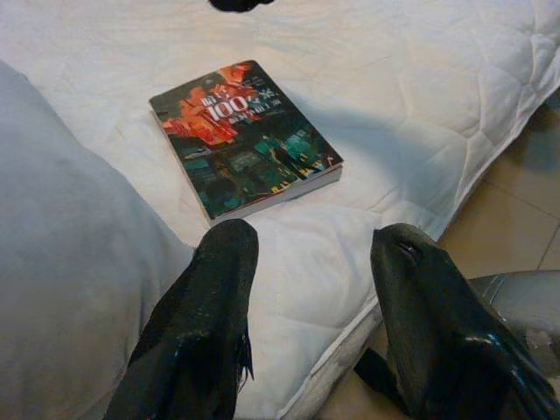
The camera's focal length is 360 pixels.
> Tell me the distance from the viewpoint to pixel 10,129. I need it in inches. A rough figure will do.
8in.
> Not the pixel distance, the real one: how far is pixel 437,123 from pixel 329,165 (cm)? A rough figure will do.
18cm.
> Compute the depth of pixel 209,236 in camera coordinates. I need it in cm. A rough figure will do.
9cm.
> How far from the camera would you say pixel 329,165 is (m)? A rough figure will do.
0.36m.
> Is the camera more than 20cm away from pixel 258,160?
Yes.
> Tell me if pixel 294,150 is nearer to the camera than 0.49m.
Yes.
